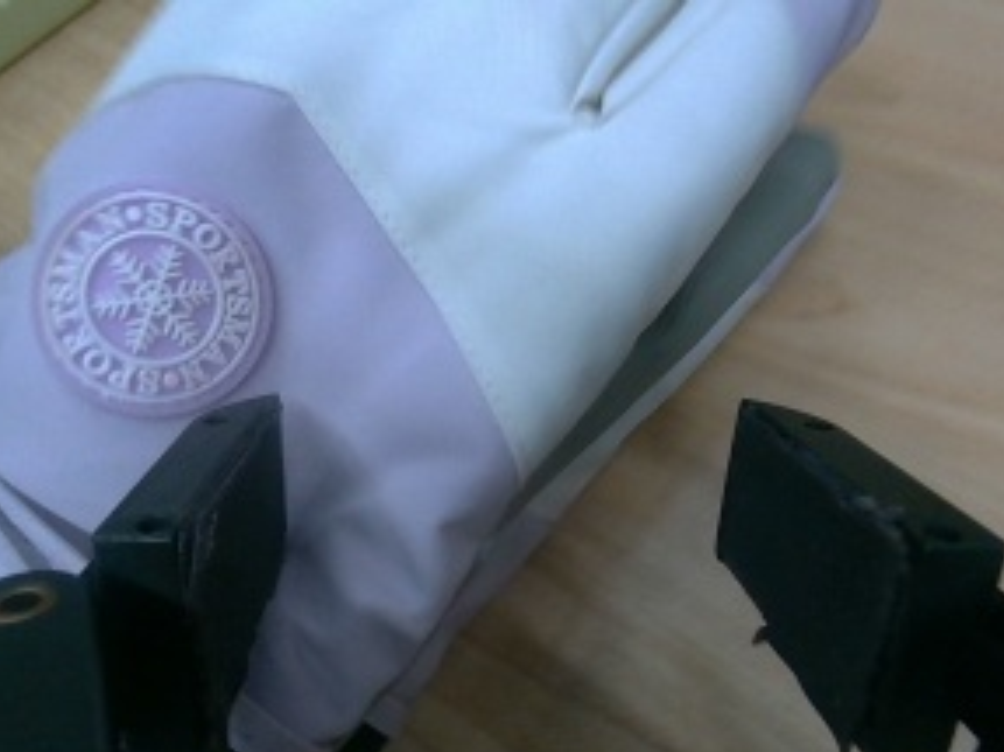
viewer distance to the grey-and-lilac fabric glove: 0.095 meters
the round snowflake badge measured width: 0.026 meters
